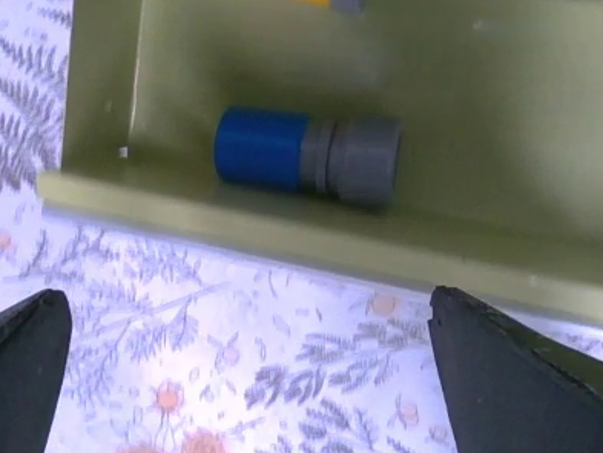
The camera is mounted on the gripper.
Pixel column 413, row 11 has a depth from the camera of 9.7 in.
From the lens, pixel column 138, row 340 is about 14.8 in away.
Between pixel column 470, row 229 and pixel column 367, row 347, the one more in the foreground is pixel column 470, row 229.
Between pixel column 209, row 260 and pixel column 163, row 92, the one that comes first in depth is pixel column 163, row 92.
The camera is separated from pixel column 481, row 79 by 9.8 in.
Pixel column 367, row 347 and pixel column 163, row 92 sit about 6.8 in from each other.
